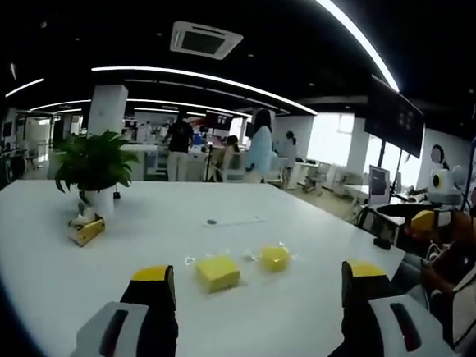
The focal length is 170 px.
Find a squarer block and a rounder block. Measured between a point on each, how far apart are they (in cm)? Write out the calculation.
Squarer block: pixel (217, 272), depth ≈ 35.6 cm
Rounder block: pixel (274, 257), depth ≈ 45.5 cm
Offset across the image ≈ 13.8 cm
Depth offset = 45.5 - 35.6 = 9.9 cm
Straight-line distance = sqrt(offset across the image^2 + depth offset^2) = sqrt(13.8^2 + 9.9^2) = 17.0 cm
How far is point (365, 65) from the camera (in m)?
2.089
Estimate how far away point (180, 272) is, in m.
0.368
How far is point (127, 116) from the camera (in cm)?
454.3
